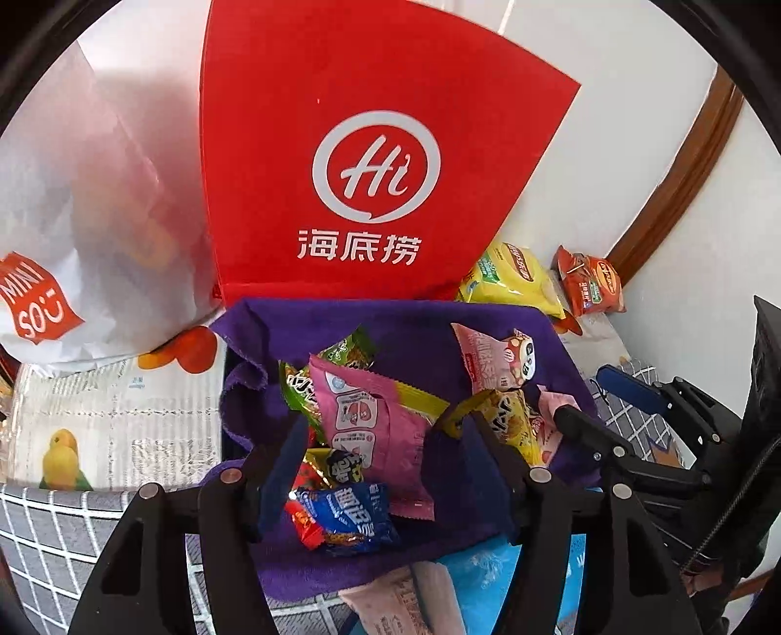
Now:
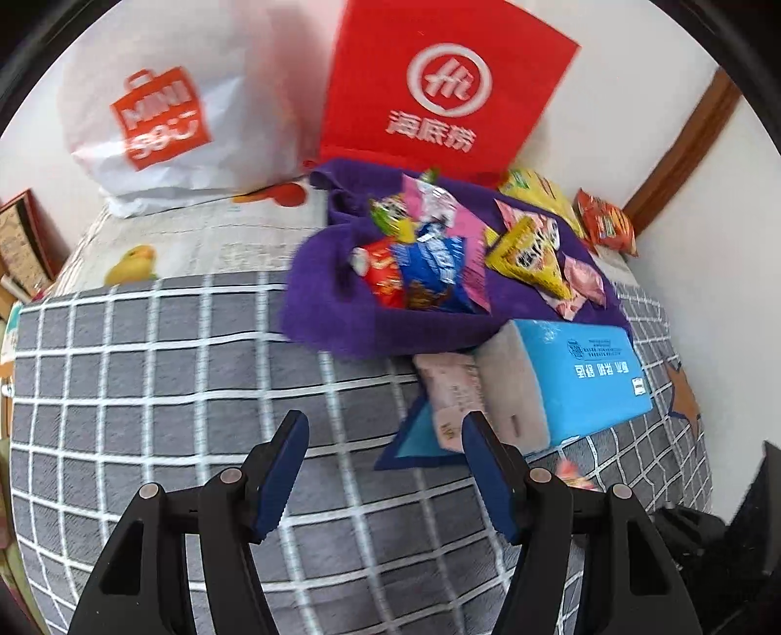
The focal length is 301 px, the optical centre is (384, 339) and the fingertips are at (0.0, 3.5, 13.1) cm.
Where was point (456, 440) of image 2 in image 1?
out of view
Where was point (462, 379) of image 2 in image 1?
[391, 606]
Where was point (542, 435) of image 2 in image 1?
out of view
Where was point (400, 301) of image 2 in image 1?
[319, 535]
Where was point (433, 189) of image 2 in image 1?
[347, 387]
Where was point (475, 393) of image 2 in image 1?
[407, 618]
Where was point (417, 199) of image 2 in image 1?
[328, 400]
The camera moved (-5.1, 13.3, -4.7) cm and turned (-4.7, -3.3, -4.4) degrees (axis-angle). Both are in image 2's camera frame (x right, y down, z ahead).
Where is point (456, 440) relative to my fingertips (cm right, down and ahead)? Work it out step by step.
Same point in image 1: out of view, so can't triangulate
Depth by eye ≈ 17.2 cm
Right of the camera ≈ 4.4 cm
Down from the camera ≈ 6.1 cm
From the fingertips = (right, down, depth) − fingertips = (4.4, 6.1, 17.2) − (0.0, 3.5, 13.1) = (4.4, 2.6, 4.1) cm
Between the fingers? no
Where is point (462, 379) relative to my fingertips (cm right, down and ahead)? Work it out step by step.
Same point in image 1: (391, 606)
Lens distortion: too large to triangulate
Depth by eye ≈ 19.7 cm
Right of the camera = (x − centre x) × depth ÷ focal length = (462 − 384) × 19.7 ÷ 301 = 5.1 cm
Down from the camera = (y − centre y) × depth ÷ focal length = (379 − 339) × 19.7 ÷ 301 = 2.6 cm
From the fingertips = (right, down, depth) − fingertips = (5.1, 2.6, 19.7) − (0.0, 3.5, 13.1) = (5.1, -0.9, 6.6) cm
Between the fingers? no
